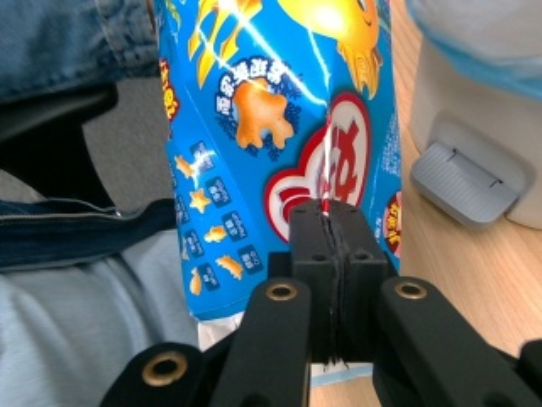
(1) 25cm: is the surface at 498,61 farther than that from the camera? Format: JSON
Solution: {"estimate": false}
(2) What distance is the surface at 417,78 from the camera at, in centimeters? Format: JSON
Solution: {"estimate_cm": 25.9}
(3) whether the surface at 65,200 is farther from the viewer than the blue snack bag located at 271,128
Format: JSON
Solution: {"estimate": true}
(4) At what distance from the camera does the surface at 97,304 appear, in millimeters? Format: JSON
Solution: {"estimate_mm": 293}
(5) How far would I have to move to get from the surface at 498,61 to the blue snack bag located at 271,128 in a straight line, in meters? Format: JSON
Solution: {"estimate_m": 0.117}
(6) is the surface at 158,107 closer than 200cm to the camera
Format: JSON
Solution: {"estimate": true}
